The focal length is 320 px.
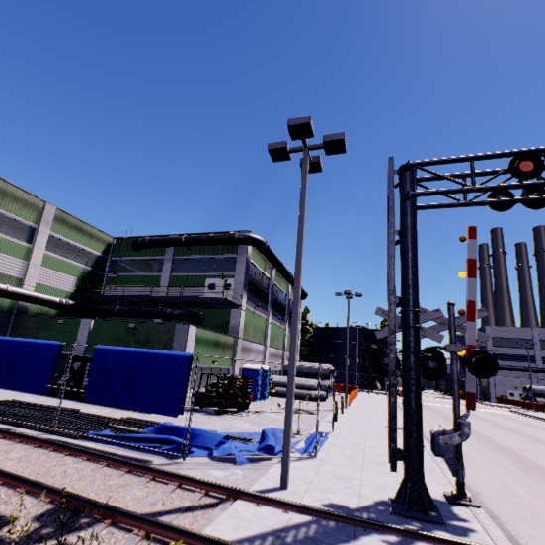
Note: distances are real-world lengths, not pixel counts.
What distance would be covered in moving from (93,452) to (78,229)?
27.9 m

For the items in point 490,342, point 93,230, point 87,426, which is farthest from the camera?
point 490,342

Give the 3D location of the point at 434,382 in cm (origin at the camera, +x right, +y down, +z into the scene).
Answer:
(3284, 2254, 6437)

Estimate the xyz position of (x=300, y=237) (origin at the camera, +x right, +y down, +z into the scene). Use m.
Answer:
(0.82, -1.01, 9.46)

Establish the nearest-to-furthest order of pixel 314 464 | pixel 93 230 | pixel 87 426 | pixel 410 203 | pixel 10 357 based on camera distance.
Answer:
pixel 410 203
pixel 314 464
pixel 87 426
pixel 10 357
pixel 93 230

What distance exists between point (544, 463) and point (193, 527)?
16.8m

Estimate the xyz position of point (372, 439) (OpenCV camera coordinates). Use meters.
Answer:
(4.63, 7.80, 14.48)

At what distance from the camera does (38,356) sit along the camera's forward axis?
38.5 feet

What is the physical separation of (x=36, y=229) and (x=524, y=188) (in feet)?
106

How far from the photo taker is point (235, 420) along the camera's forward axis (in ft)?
55.1

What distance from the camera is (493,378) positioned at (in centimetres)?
6383

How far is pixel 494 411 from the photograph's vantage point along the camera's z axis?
137 ft

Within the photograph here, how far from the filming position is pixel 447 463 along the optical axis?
7963 mm

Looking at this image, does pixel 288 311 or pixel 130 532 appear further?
pixel 288 311

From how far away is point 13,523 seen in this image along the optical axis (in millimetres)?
4637

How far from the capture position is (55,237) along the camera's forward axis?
28214 mm

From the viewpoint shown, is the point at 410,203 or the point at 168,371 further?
the point at 168,371

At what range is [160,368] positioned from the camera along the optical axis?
1013 cm

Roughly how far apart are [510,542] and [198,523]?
646 cm

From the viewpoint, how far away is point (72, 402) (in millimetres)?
17241

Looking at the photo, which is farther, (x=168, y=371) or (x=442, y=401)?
(x=442, y=401)

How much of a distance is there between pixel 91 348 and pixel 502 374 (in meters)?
73.7

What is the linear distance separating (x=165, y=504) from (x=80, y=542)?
182 centimetres
